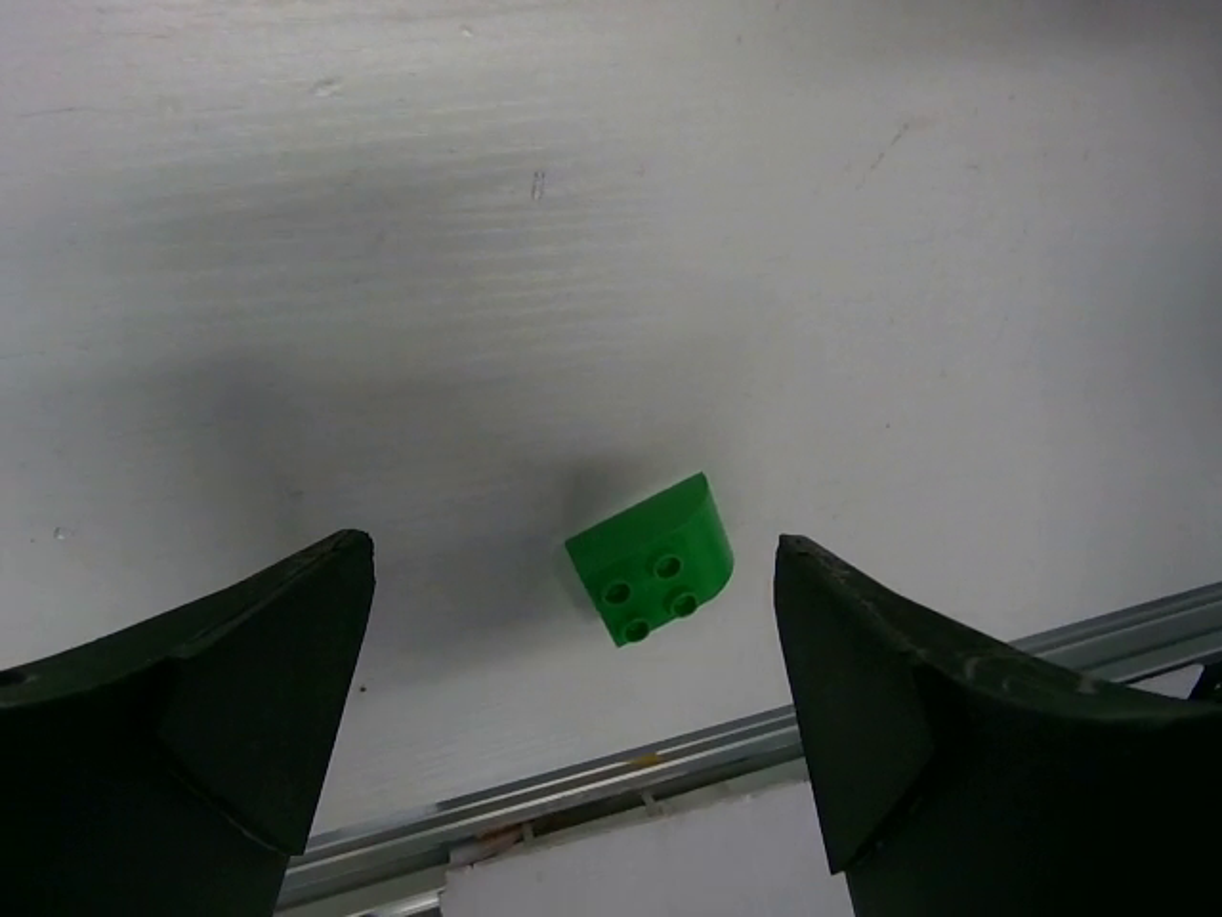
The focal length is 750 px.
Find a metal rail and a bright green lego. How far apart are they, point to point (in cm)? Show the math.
Metal rail: pixel (764, 736), depth ≈ 30.2 cm
Bright green lego: pixel (655, 558), depth ≈ 21.3 cm
Gap in the image plane ≈ 9.7 cm
Depth gap = 30.2 − 21.3 = 8.9 cm
Straight-line distance = √(gap in the image plane² + depth gap²) = √(9.7² + 8.9²) = 13.2 cm
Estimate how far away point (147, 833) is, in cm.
7.7
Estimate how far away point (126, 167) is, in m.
0.152
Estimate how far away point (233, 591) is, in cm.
10.9
